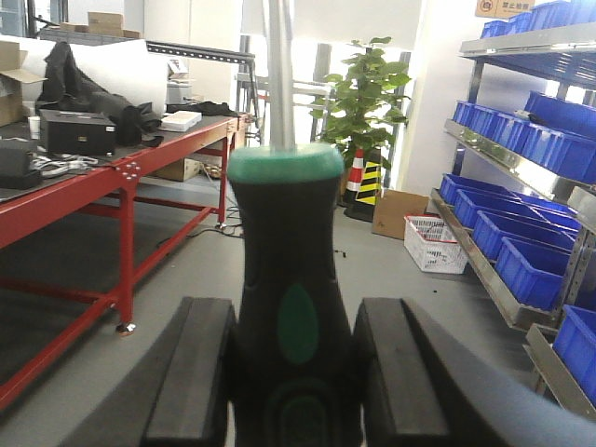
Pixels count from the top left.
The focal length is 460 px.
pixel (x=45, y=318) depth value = 2.030 meters
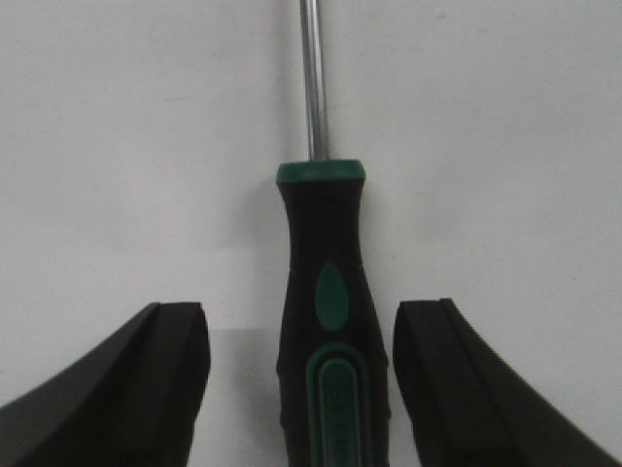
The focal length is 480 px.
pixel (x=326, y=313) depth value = 0.122 meters
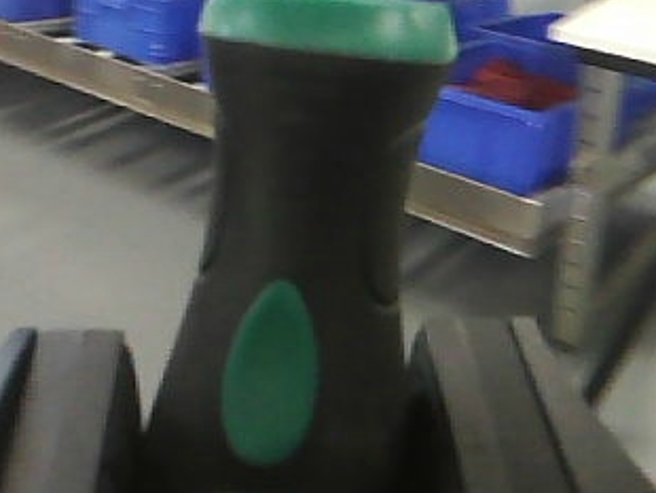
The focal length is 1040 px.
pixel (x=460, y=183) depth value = 1.809 meters
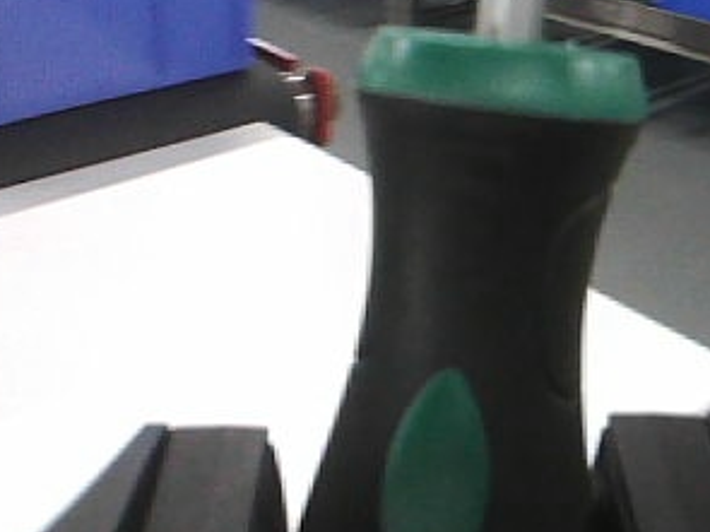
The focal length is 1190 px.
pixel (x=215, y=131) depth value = 1.295 meters
